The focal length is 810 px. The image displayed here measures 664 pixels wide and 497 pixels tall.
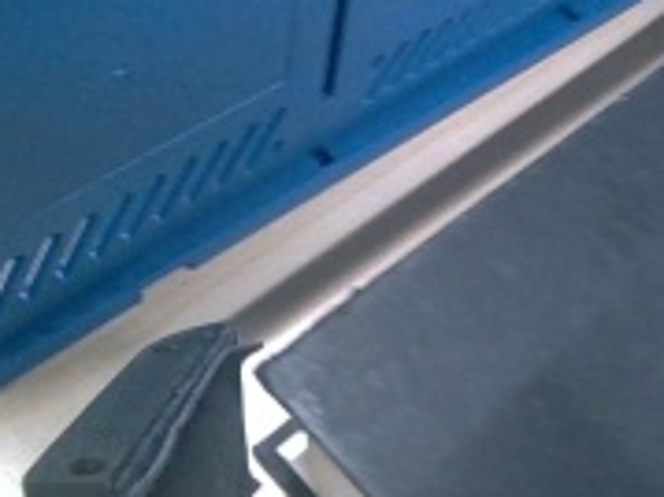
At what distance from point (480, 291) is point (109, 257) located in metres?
0.066

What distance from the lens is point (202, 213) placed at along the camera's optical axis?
158mm

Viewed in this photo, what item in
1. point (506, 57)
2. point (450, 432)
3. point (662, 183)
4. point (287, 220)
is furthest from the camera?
point (506, 57)

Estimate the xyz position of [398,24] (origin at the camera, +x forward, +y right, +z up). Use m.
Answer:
(0.157, 0.013, 0.042)

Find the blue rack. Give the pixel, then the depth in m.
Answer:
[98,61], 0.111 m

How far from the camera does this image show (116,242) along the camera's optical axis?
14.5 centimetres

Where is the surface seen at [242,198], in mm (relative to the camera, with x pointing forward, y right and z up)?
(163, -17, 9)

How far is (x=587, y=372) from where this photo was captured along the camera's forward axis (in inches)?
4.58

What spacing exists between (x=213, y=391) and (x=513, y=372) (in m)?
0.048

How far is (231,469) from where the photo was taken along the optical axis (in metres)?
0.098

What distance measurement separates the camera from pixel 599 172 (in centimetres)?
13.7

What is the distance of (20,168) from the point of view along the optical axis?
0.380 feet

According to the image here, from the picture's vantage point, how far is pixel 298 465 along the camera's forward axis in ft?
0.455

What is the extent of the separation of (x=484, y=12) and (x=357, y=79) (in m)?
0.037

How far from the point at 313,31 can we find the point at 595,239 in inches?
2.30

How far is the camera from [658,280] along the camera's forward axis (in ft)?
0.416

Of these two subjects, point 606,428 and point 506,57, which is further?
point 506,57

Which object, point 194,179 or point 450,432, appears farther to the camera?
point 194,179
